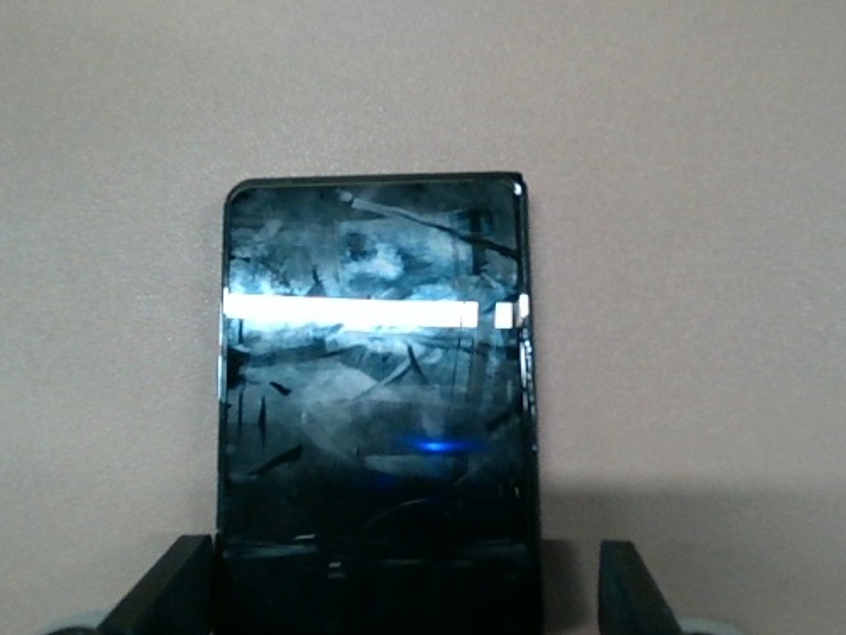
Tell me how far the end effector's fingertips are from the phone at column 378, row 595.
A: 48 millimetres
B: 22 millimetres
B
